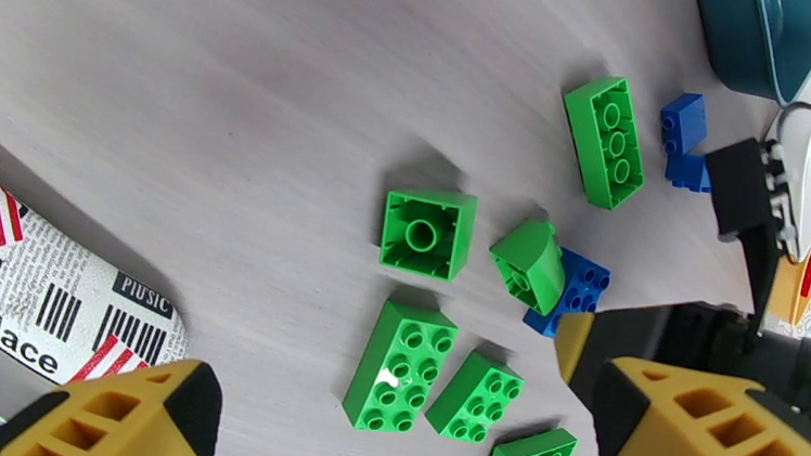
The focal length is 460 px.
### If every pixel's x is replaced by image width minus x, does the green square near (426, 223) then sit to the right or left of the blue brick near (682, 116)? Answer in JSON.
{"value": "right"}

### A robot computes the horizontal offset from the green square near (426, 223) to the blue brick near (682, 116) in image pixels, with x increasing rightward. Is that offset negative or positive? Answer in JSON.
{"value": "positive"}

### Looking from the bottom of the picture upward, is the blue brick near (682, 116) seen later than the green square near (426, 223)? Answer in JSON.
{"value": "yes"}

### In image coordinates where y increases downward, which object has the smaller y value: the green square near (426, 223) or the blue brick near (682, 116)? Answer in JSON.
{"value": "the blue brick"}

